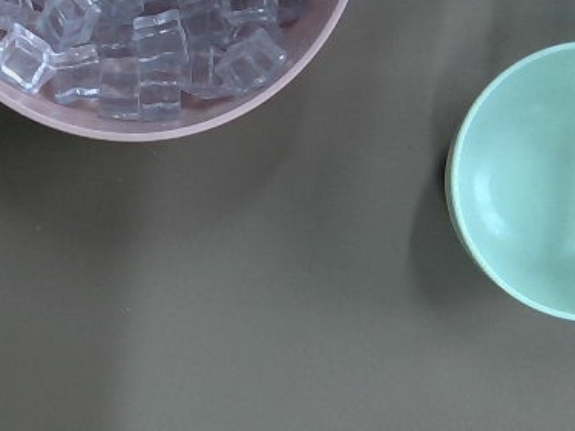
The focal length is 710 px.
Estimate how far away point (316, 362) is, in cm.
39.0
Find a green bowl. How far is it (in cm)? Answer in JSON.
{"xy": [563, 167], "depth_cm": 38.6}
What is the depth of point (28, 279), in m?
0.391
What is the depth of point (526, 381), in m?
0.389
